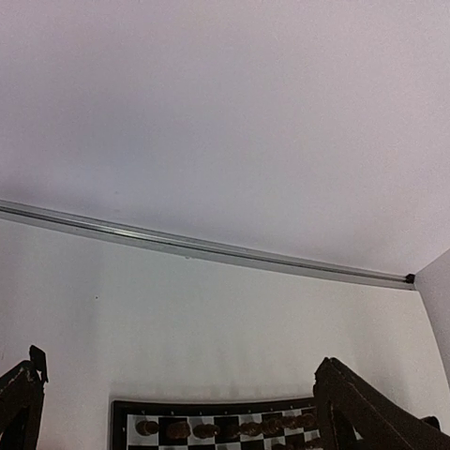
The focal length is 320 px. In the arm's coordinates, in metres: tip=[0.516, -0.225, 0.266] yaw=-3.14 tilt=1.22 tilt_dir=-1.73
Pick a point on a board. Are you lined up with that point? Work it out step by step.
Board: pixel (127, 412)
Going straight down, the gripper lands at: (80, 427)
Error right in the picture ≈ 0.043 m
Error up in the picture ≈ 0.021 m
Picture right, in the arm's axes = (cos(yaw), sin(yaw)) = (cos(-3.14), sin(-3.14)) = (-1.000, -0.002)
Picture up, in the arm's axes = (-sin(yaw), cos(yaw)) = (0.002, -1.000)
Move = error right × picture right + error up × picture up = 0.043 × (-1.000, -0.002) + 0.021 × (0.002, -1.000) = (-0.043, -0.021) m
Goal = tip + move = (0.516, -0.225) + (-0.043, -0.021) = (0.473, -0.246) m
Length of the move = √((-0.043)² + (-0.021)²) = 0.048 m
Lined up (within 0.02 m)? 0.048 ≥ 0.02, so no
